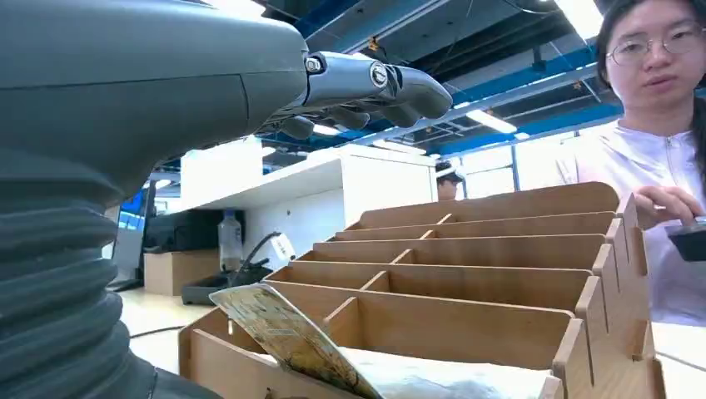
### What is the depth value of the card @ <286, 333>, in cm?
11.6cm.

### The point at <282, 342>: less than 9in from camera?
Yes.

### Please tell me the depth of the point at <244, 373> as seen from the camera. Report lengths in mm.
159mm.

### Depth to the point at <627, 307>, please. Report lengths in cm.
14.4cm.

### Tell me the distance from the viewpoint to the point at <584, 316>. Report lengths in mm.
109mm.

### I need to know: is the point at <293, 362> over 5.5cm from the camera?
Yes.

